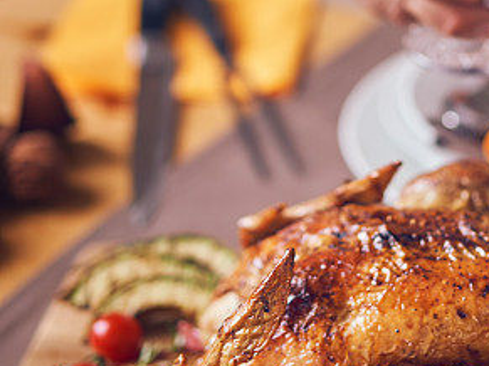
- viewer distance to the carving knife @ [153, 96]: 129 centimetres.
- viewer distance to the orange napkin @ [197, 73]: 134 centimetres.
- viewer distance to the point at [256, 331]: 88 centimetres.
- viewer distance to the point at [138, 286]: 105 centimetres.
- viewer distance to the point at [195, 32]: 139 centimetres.
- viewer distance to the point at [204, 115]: 130 centimetres.
